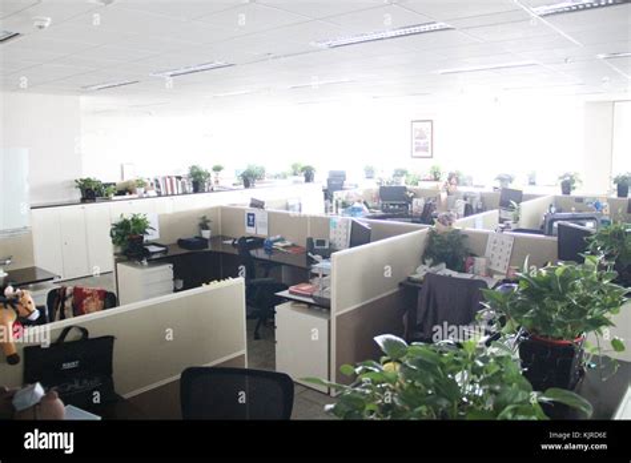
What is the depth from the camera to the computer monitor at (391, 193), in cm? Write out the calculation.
Opposite edges: (378, 194), (407, 194)
Physical span parallel to the image plane: about 41.8 cm
Apparent span = 407 - 378 = 29 px
Focal length: about 540 px
Depth = focal length * physical span / apparent span = 540 * 41.8 / 29 = 778.3 cm
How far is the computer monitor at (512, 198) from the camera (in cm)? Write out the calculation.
Opposite edges: (499, 198), (522, 198)
Physical span parallel to the image plane: about 30.4 cm
Apparent span = 522 - 499 = 23 px
Depth = focal length * physical span / apparent span = 540 * 30.4 / 23 = 713.7 cm
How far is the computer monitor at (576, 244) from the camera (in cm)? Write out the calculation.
Opposite edges: (574, 223), (574, 261)
Physical span parallel to the image plane: about 26.7 cm
Apparent span = 261 - 223 = 38 px
Depth = focal length * physical span / apparent span = 540 * 26.7 / 38 = 379.4 cm
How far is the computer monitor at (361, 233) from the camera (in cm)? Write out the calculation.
Opposite edges: (357, 219), (357, 246)
Physical span parallel to the image plane: about 23.4 cm
Apparent span = 246 - 219 = 27 px
Depth = focal length * physical span / apparent span = 540 * 23.4 / 27 = 468.0 cm
